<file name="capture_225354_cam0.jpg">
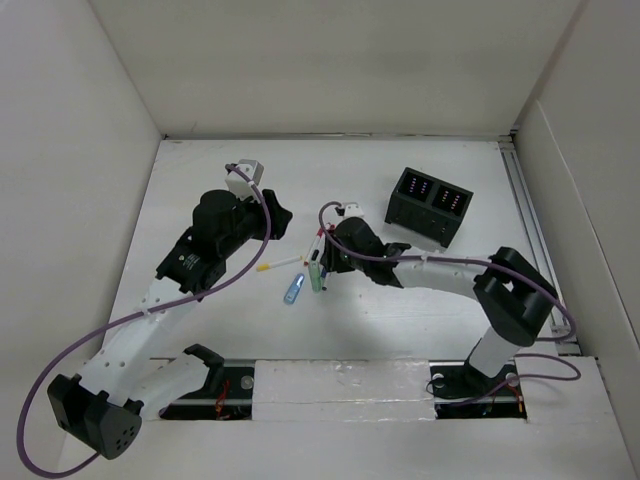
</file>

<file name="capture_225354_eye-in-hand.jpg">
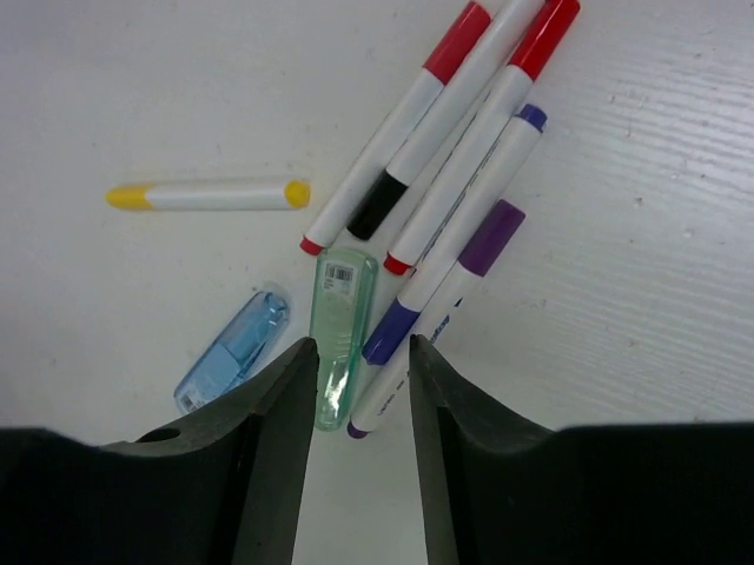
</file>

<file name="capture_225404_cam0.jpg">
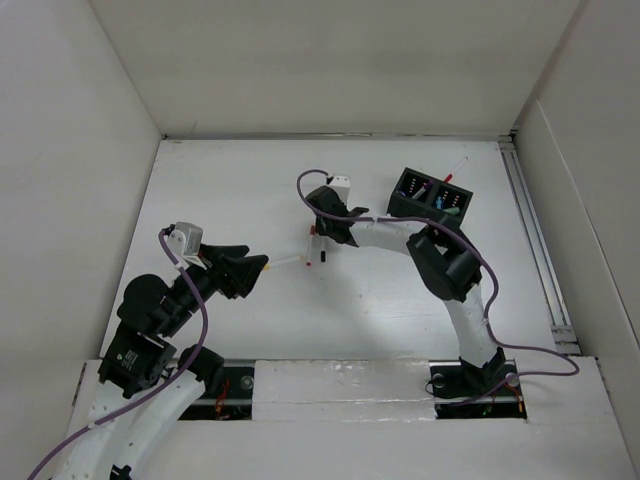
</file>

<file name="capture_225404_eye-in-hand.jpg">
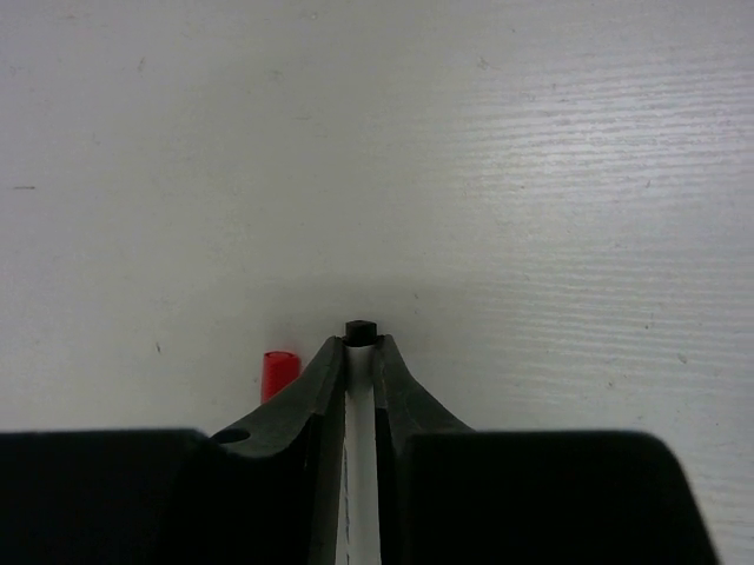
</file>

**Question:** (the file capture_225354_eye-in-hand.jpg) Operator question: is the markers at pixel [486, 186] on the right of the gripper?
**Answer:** Yes.

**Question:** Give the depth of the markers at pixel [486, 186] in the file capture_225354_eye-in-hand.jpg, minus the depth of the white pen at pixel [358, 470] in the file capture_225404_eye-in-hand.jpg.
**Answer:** 0.026 m.

